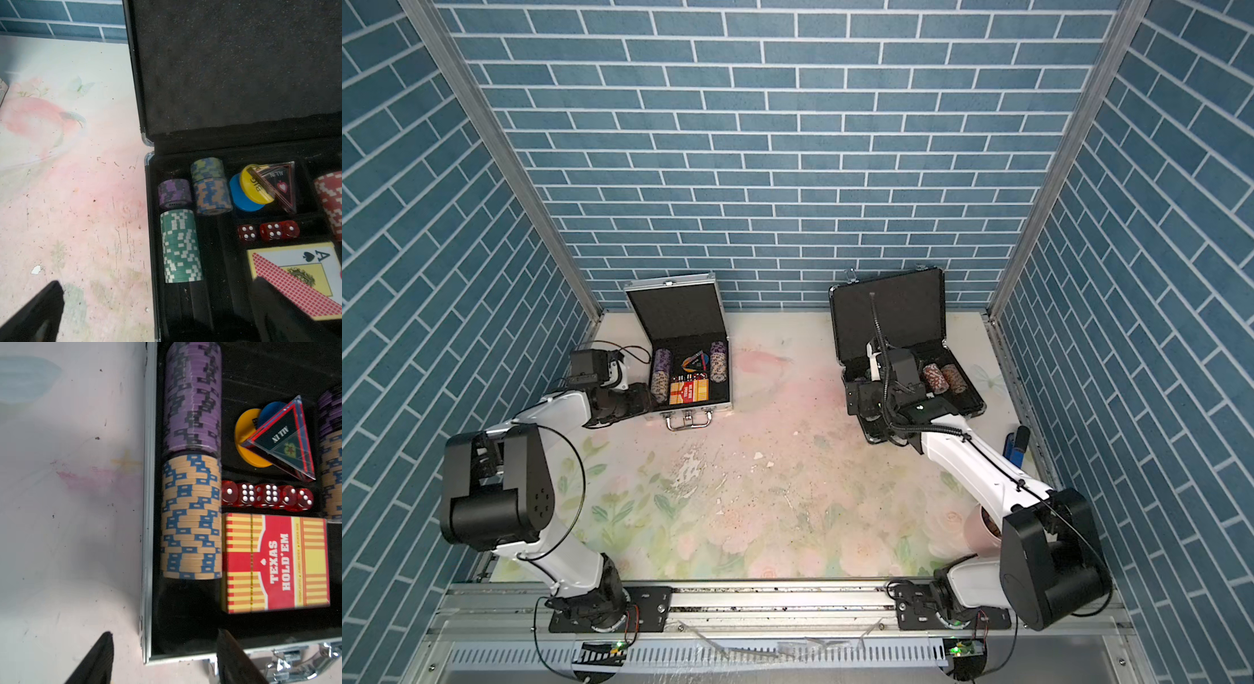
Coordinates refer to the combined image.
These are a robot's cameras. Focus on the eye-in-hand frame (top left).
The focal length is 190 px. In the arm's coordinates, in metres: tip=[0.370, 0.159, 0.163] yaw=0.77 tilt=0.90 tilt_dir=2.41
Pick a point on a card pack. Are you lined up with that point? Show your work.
Card pack: pixel (302, 278)
Going straight down, the gripper lands at: (160, 276)
Gap right in the picture ~ 0.146 m
Gap up in the picture ~ -0.001 m
Picture right, in the arm's axes = (cos(yaw), sin(yaw)) = (cos(0.77), sin(0.77)) = (0.718, 0.696)
Picture up, in the arm's axes = (-sin(yaw), cos(yaw)) = (-0.696, 0.718)
Move = gap right * picture right + gap up * picture up = 0.146 * (0.718, 0.696) + (-0.001) * (-0.696, 0.718) = (0.106, 0.101) m
New position = tip + move = (0.370, 0.159) + (0.106, 0.101) = (0.476, 0.260) m
Length of the move = sqrt(0.106**2 + 0.101**2) = 0.146 m
Lined up (within 0.02 m)? 0.146 >= 0.02, so no
